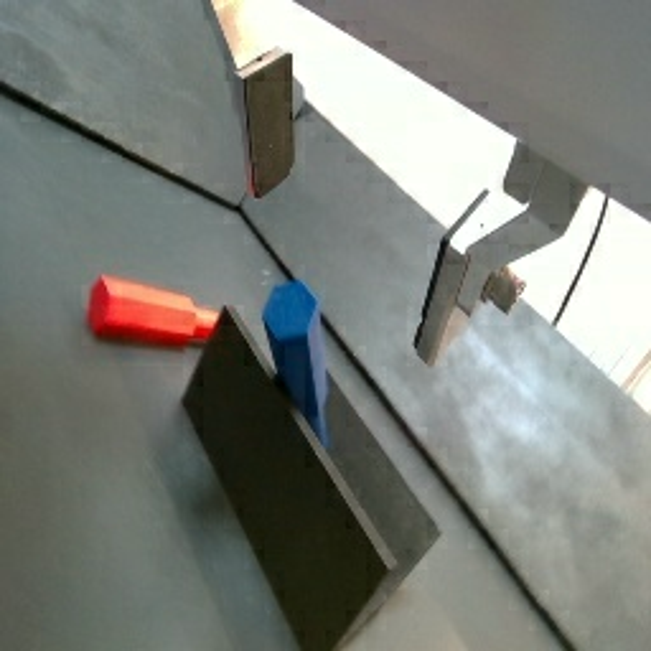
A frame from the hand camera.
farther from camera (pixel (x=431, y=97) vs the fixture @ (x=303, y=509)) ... Pixel (x=431, y=97)
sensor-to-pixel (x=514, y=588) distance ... 31.6 centimeters
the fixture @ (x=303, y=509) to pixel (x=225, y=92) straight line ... 46.4 centimeters
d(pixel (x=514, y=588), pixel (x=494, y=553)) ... 2.4 centimeters
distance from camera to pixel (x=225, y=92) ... 51.2 centimeters
